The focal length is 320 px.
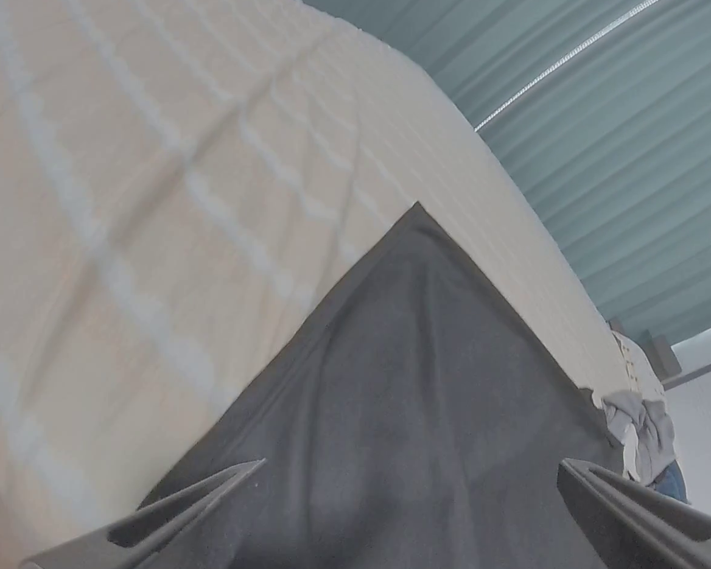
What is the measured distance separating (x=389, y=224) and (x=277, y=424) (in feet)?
0.719

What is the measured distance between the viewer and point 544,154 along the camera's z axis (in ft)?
4.283

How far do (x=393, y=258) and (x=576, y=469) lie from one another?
22.0 centimetres

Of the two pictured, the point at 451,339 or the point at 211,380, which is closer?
the point at 211,380

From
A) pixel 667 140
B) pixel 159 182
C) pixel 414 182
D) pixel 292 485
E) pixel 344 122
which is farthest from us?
pixel 667 140

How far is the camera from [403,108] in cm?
58.7

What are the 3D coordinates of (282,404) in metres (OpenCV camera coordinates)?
(-0.037, 0.057, 0.147)

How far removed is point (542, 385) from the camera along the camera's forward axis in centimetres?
34.1

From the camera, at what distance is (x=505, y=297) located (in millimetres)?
415

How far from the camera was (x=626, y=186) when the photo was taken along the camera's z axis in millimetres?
1146

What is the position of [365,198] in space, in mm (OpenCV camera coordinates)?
(8, -83, 303)

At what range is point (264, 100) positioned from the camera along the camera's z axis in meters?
0.279

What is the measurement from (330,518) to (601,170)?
1.715 meters

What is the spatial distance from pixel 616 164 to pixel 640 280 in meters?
0.645

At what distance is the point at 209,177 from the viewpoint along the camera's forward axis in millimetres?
197

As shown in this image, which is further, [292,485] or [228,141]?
[228,141]

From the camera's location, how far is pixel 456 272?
0.329m

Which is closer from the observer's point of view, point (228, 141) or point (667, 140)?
point (228, 141)

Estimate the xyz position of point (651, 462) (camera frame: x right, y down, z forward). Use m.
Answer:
(0.570, 0.346, 0.387)

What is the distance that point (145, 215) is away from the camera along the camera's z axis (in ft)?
0.518

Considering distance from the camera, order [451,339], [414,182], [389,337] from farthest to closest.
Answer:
[414,182] > [451,339] > [389,337]

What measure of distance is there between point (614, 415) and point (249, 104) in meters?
0.811

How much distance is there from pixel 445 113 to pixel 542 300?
0.691 m
